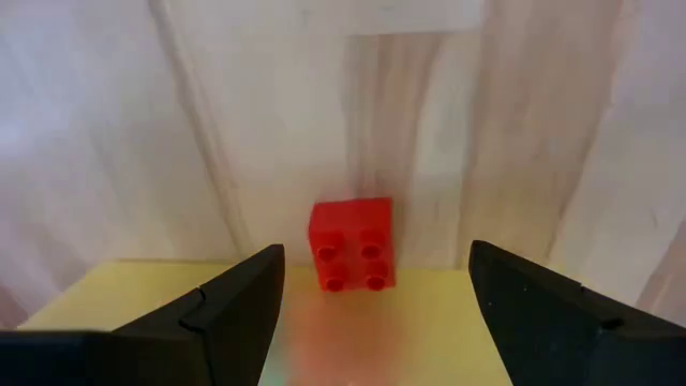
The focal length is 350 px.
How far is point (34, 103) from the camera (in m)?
0.128
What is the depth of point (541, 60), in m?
0.107
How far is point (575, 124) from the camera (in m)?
0.117
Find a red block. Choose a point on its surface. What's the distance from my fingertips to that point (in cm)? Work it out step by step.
Where the fingertips would meet: at (378, 257), depth ≈ 11.0 cm
Red block: at (351, 224), depth ≈ 12.6 cm
Forward = object depth - fingertip depth = 12.6 - 11.0 = 1.6 cm
Right of the fingertips ≈ -0.8 cm
Down from the fingertips ≈ -0.9 cm
Total distance = √(forward² + right² + down²) = √(1.6² + (-0.8)² + (-0.9)²) = 2.0 cm
